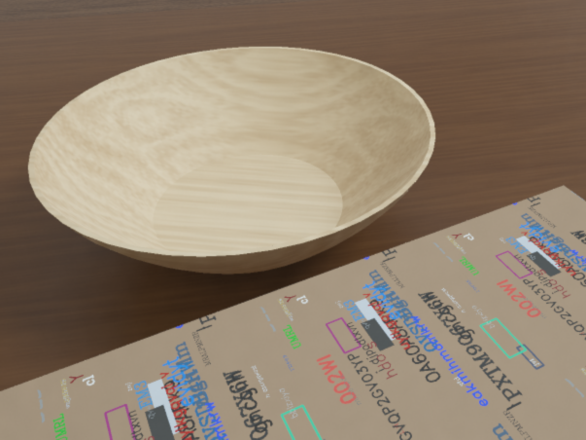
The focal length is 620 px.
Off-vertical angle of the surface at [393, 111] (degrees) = 37
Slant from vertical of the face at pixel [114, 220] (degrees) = 44
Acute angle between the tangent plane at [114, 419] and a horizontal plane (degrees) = 0
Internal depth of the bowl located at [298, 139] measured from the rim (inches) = 2
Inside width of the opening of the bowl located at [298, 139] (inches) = 7
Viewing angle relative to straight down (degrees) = 51
